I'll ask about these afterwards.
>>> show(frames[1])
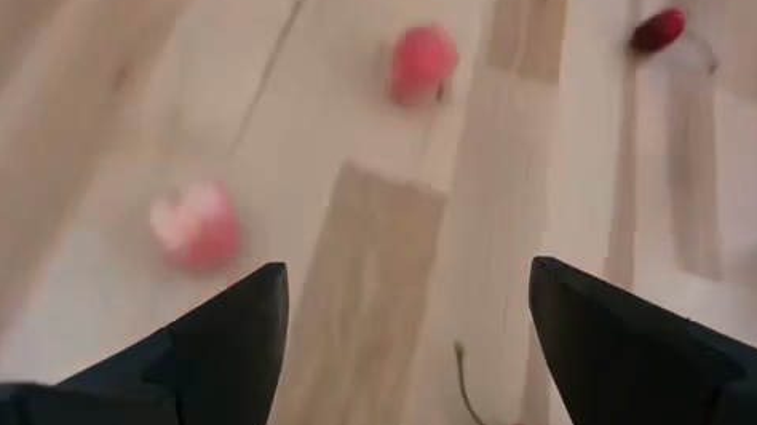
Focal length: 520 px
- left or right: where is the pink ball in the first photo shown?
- Left
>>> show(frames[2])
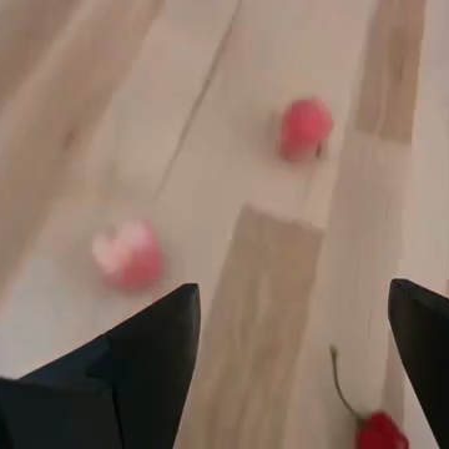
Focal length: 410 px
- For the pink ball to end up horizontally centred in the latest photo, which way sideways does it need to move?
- Right
